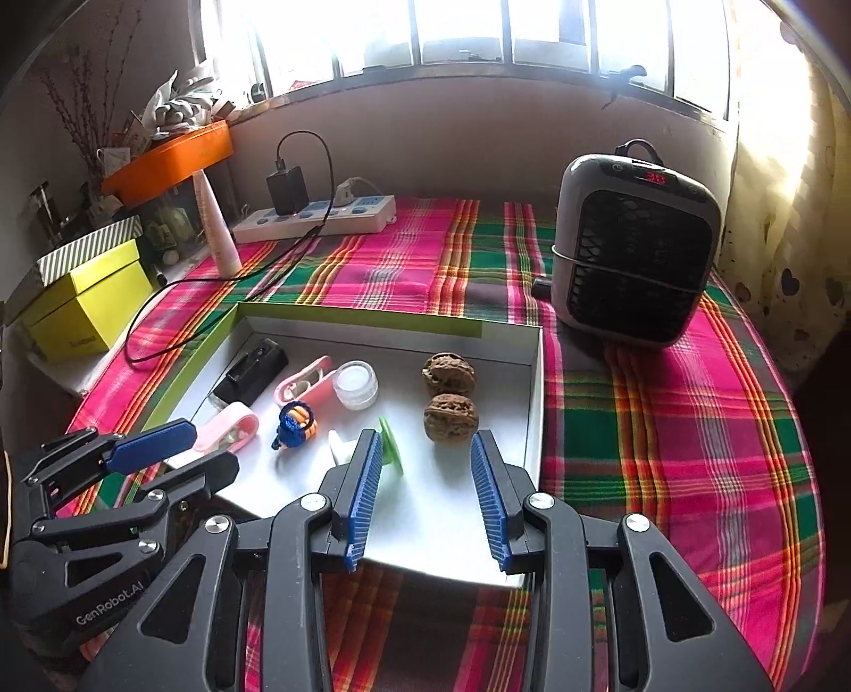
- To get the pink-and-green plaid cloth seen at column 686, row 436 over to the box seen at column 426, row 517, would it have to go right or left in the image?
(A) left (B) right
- A
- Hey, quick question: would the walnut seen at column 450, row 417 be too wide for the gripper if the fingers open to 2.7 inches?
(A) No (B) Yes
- A
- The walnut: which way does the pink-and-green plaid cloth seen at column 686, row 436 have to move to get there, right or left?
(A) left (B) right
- A
